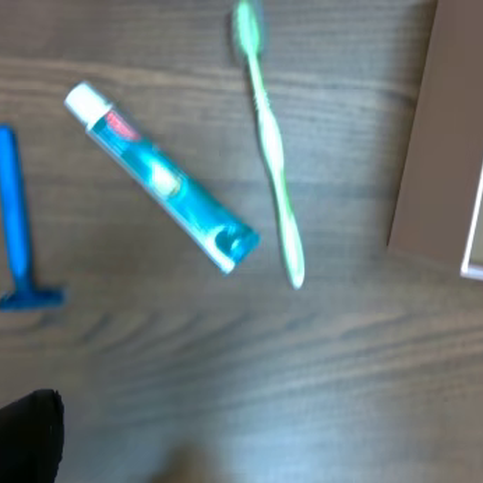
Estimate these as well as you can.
**Question:** the 3d offset from hand to the green toothbrush @ (268,140) in hand frame
Report lengths in meters. Roughly is fine.
**Answer:** Left 0.01 metres, up 0.01 metres, forward 0.23 metres.

**Question:** How much approach distance remains between the fingertips and the toothpaste tube @ (219,232)?
1. 0.07 metres 2. 0.10 metres 3. 0.20 metres 4. 0.14 metres
**Answer:** 3. 0.20 metres

**Question:** How far should the hand move laterally to line up with the blue razor @ (27,299)?
1. right 0.16 metres 2. left 0.16 metres
**Answer:** 2. left 0.16 metres

**Question:** How deep is the blue razor @ (27,299) relative to the fingertips, in the gripper's pointing direction?
1. 0.09 metres 2. 0.17 metres 3. 0.31 metres
**Answer:** 2. 0.17 metres

**Question:** On which side, left or right, of the fingers is the toothpaste tube @ (219,232)?
1. right 2. left
**Answer:** 2. left

